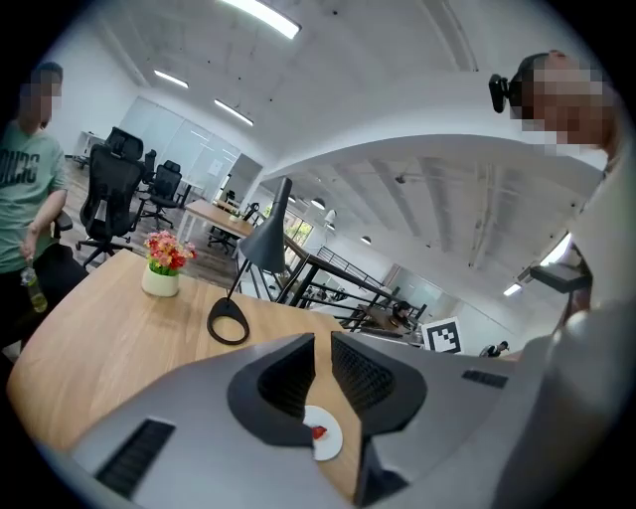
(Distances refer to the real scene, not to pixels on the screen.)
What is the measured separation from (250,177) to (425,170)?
5.108 m

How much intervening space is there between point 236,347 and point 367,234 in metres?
6.344

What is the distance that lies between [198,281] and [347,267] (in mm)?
6081

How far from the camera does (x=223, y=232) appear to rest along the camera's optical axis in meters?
2.745

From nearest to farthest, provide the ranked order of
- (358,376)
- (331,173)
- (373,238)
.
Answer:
1. (358,376)
2. (331,173)
3. (373,238)

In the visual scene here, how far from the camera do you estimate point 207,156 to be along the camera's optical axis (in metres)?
3.384

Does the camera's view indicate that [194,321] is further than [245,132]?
No

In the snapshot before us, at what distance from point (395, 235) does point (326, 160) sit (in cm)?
482.9

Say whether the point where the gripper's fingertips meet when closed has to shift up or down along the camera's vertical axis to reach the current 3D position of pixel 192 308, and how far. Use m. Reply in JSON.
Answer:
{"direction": "down", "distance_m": 0.121}

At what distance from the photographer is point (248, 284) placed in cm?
188.8

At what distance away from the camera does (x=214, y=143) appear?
10.936 ft

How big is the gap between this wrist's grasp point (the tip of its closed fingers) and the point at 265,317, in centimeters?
59.0

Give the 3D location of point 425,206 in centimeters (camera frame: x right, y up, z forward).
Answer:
(263.9, 124.2, 317.9)

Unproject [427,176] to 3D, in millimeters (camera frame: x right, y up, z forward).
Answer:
(2114, 1563, 2358)

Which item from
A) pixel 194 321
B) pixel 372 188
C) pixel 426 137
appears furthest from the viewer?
pixel 372 188

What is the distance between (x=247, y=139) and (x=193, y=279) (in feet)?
17.418

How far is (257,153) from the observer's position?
411.7 centimetres

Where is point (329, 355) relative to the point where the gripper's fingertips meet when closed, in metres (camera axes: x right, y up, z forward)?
(0.034, -0.386, 0.480)

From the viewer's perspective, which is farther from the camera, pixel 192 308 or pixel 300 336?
pixel 192 308

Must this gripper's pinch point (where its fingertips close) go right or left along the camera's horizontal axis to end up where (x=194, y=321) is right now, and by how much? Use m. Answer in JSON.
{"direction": "left", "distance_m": 0.392}

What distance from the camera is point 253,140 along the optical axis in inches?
152.87

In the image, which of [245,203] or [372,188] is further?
[245,203]

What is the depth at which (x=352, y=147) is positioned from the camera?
1.336 meters

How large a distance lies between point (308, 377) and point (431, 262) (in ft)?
20.296

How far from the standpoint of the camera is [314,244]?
243.34 inches

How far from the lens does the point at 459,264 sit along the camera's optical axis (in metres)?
4.076

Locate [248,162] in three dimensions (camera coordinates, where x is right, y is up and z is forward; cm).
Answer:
(-239.4, 316.5, 430.4)
